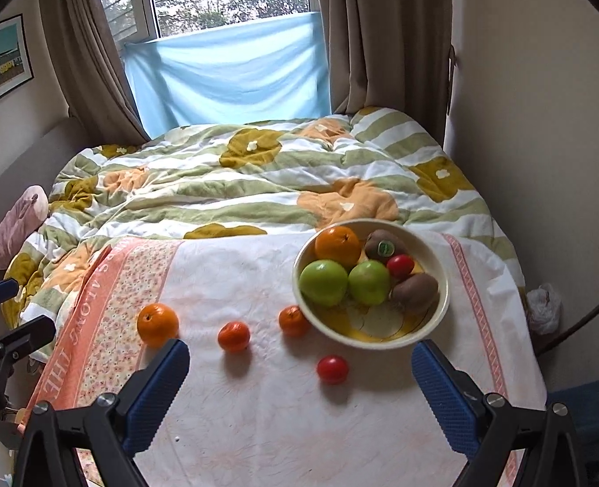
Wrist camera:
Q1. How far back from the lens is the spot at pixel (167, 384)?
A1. 8.2 cm.

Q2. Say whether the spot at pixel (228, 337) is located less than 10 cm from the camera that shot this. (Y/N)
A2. N.

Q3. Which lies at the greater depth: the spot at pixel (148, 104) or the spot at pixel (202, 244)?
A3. The spot at pixel (148, 104).

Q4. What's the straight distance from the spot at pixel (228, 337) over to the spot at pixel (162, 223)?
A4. 65.7 cm.

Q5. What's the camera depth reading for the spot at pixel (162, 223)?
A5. 79.7 cm.

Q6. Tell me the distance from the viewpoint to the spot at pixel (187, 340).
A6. 30.8 cm.

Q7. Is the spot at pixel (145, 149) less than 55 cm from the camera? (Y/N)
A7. N.

